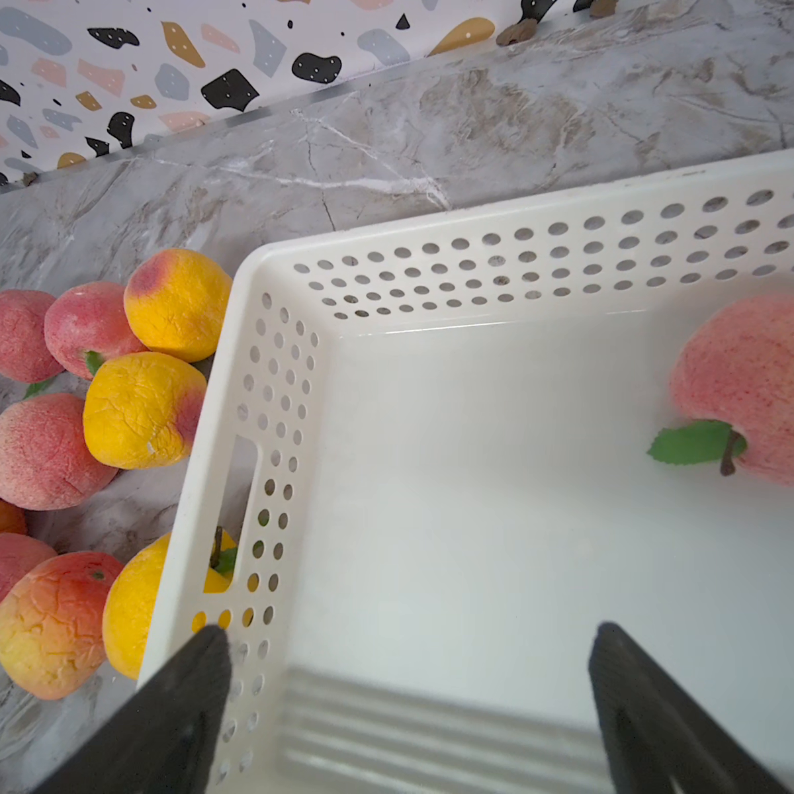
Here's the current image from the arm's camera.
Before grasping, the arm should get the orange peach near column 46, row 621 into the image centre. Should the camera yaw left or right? left
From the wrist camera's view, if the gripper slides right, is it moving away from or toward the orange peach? away from
